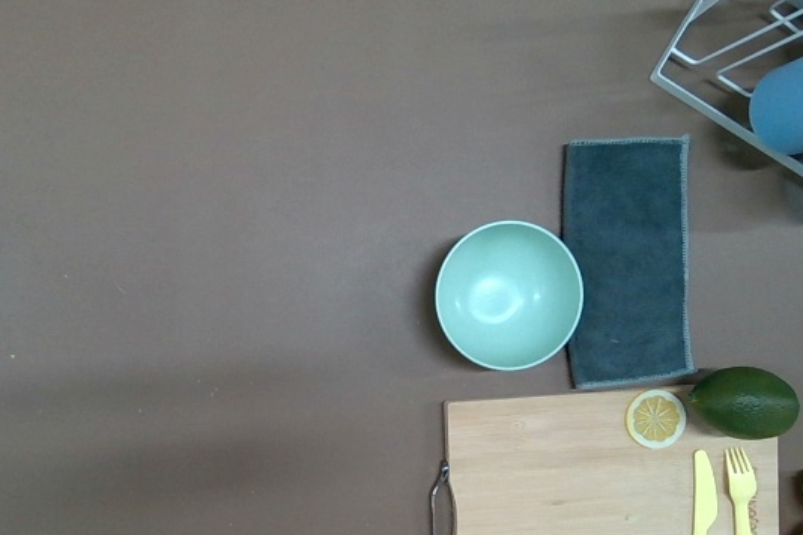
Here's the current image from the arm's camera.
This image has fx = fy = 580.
Prompt: To grasp the lemon slice at (654,414), what opening width is needed in cm?
Response: 5.8 cm

Prompt: Planning a pinch grasp: is the green bowl narrower than the 26 cm finger gap? Answer yes or no.
Response: Yes

